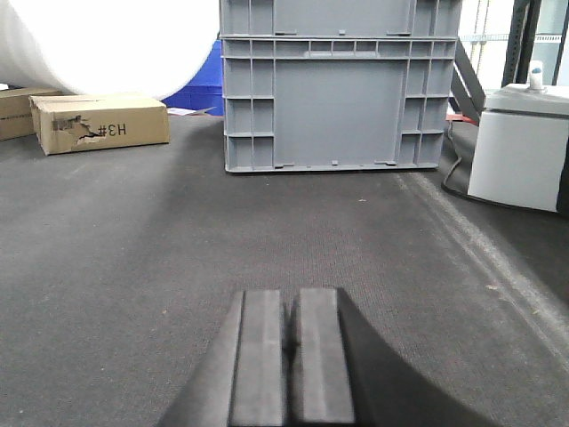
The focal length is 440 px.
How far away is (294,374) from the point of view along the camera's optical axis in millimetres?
82

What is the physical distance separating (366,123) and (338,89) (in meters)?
0.08

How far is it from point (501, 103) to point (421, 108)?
16.5cm

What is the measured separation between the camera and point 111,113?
0.92 metres

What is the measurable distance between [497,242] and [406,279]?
15.2cm

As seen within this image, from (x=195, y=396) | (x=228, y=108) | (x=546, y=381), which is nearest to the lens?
(x=195, y=396)

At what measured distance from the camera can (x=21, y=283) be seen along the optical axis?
43.9cm

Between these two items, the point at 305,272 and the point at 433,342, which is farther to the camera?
the point at 305,272

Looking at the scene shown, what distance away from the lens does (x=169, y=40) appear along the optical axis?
121.0 cm

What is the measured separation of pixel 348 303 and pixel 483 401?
0.25 m

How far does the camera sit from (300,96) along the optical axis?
2.424ft

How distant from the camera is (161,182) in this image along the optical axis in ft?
2.42

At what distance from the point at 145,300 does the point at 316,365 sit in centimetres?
35.5

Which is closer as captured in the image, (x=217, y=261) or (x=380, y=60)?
(x=217, y=261)

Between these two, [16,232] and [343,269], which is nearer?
[343,269]

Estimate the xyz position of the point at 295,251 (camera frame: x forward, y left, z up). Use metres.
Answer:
(0.509, -0.012, -0.061)

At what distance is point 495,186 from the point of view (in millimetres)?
626

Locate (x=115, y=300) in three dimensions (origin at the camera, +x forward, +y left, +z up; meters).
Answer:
(0.413, 0.159, -0.095)

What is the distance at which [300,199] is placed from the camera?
0.67 meters

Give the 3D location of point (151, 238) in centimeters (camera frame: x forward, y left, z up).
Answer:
(53.8, 16.4, -5.0)

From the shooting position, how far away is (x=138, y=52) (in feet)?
3.79

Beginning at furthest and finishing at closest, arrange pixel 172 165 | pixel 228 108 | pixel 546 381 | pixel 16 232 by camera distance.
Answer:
1. pixel 172 165
2. pixel 228 108
3. pixel 16 232
4. pixel 546 381

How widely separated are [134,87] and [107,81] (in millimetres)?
77
